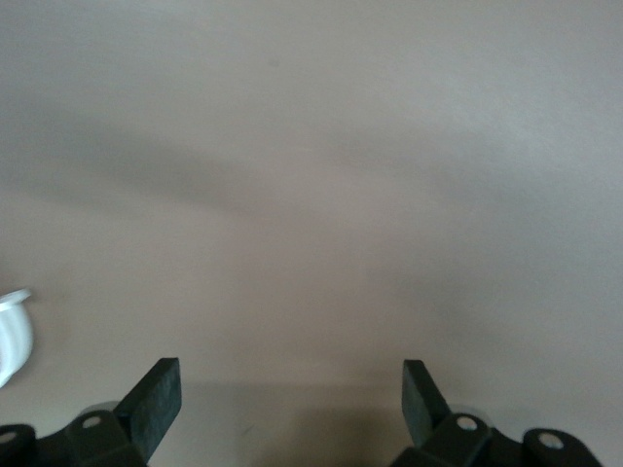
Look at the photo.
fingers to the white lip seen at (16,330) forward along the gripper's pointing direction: 182 millimeters
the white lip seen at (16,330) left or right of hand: left
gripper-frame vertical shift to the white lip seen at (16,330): 41 millimeters down
